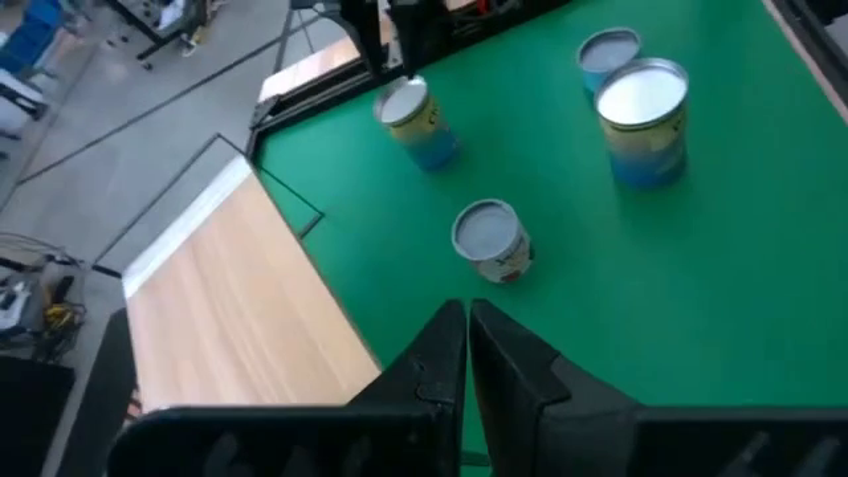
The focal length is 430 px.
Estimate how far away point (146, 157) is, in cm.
312.5
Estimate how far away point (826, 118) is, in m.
0.359
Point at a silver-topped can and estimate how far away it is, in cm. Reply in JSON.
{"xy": [407, 113], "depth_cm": 47.0}
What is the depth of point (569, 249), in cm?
41.4
